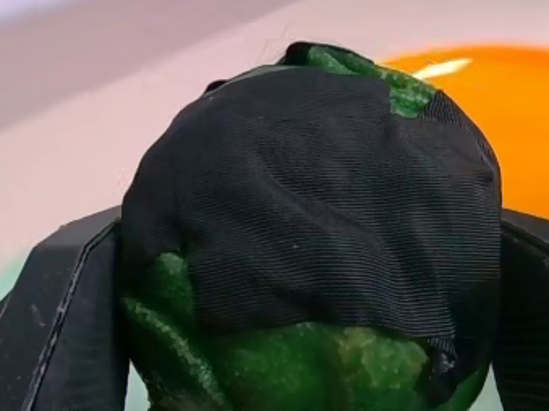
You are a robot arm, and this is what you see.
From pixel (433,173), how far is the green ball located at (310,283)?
20 mm
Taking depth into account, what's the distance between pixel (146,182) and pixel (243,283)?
20 mm
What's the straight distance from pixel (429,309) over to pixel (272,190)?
22 mm
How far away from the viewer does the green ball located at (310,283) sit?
69 mm
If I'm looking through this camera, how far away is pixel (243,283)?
71 mm
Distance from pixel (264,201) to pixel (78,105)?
347 mm
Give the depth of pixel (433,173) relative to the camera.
75 mm
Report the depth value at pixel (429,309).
72 mm
